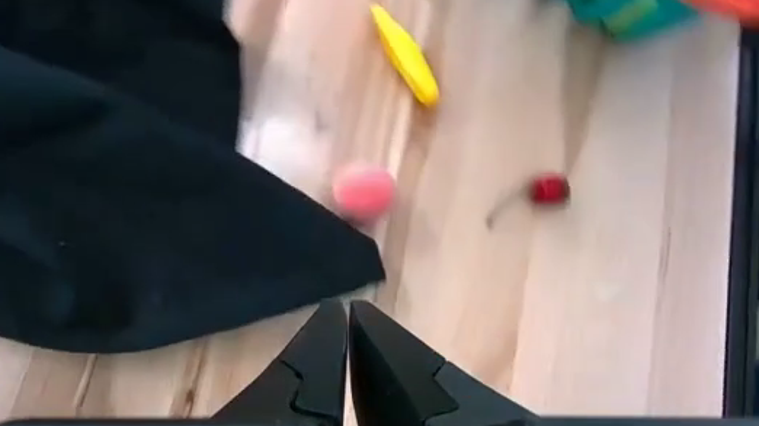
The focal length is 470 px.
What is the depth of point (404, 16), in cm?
28.9
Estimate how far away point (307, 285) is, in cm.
23.2
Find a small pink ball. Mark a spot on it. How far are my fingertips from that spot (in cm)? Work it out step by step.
Where the fingertips would meet: pixel (354, 324), depth ~ 11.0 cm
Small pink ball: pixel (364, 182), depth ~ 24.8 cm
Ahead = object depth - fingertip depth = 24.8 - 11.0 = 13.8 cm
Right of the fingertips ~ 1.8 cm
Down from the fingertips ~ -5.1 cm
Total distance = sqrt(ahead**2 + right**2 + down**2) = sqrt(13.8**2 + 1.8**2 + (-5.1)**2) = 14.8 cm
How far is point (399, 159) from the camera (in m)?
0.27
